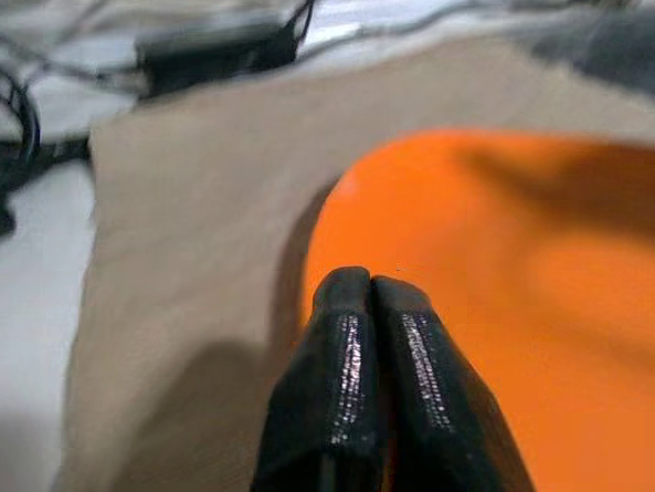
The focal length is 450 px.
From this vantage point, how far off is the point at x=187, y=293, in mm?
184 mm
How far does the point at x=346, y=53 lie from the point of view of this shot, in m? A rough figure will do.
0.43 m
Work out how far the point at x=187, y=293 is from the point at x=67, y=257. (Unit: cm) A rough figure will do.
8 cm
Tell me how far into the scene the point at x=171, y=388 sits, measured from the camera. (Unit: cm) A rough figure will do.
15 cm
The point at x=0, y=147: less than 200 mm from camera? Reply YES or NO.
NO
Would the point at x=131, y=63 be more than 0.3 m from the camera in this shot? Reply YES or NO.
YES
